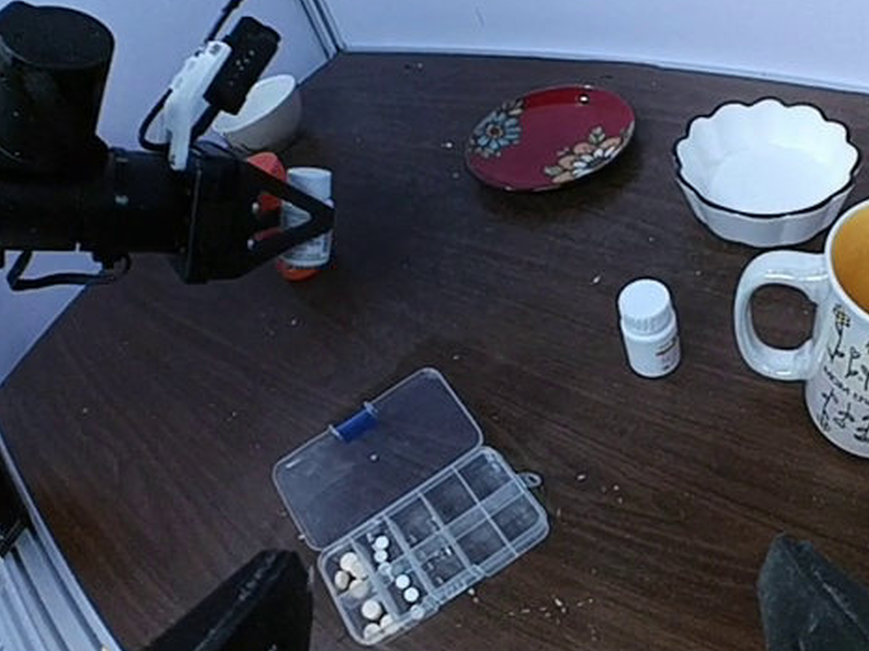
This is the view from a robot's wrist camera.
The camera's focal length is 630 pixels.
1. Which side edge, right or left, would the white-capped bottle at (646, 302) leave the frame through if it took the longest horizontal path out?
Left.
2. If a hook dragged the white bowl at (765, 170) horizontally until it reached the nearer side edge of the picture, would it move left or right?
Right.
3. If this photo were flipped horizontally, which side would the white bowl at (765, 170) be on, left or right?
Left.
